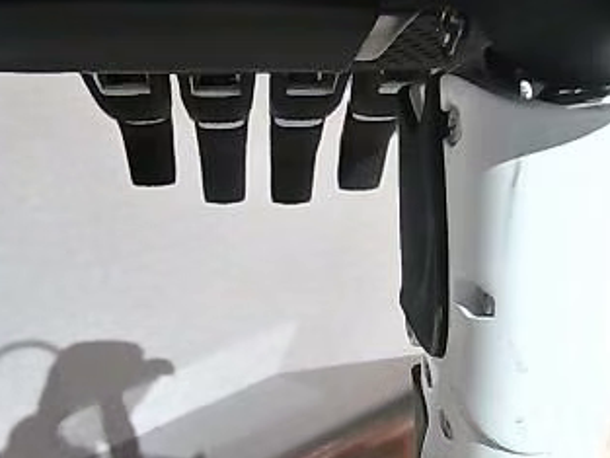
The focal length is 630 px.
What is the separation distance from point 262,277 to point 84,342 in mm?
190

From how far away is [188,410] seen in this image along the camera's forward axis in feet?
1.908

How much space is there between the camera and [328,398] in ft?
2.107

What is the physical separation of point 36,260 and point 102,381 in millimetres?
128

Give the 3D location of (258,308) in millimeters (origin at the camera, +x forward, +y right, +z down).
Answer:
(645, -48, 82)

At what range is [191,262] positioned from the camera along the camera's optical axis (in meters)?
0.634

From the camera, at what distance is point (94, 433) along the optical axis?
0.541 m

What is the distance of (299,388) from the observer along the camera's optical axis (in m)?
0.634

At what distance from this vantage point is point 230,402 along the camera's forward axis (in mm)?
600

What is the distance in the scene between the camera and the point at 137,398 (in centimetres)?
56.6

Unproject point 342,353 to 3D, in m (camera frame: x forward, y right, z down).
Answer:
(0.666, 0.038, 0.131)

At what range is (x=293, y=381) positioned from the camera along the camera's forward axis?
633 millimetres

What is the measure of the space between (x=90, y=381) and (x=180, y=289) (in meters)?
0.121

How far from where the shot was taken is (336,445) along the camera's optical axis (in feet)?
1.014

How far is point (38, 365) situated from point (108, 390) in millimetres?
65

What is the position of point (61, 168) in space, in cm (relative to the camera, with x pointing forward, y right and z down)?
(61.3, -24.1, -6.0)
